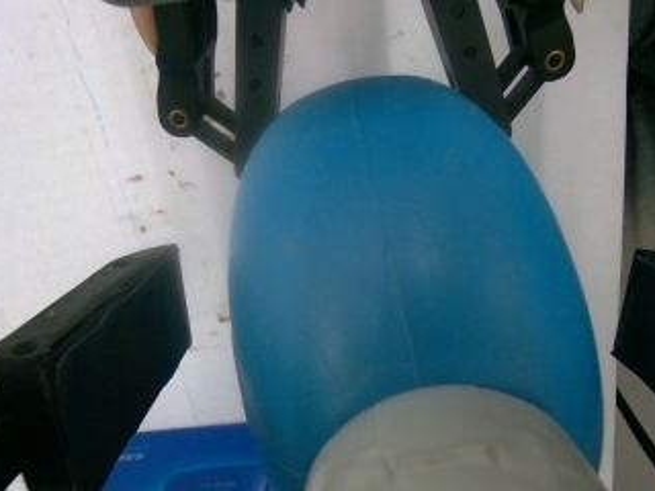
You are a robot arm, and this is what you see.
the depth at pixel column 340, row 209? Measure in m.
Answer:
0.062 m.
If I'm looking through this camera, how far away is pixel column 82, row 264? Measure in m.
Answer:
About 0.296 m from the camera.
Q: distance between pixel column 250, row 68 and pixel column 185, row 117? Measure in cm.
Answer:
Somewhere around 2.1 cm.
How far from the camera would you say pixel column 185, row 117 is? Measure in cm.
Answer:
11.4 cm or so.
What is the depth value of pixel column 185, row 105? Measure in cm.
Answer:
It's roughly 11.2 cm from the lens.
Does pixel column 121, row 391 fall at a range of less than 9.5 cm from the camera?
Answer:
yes
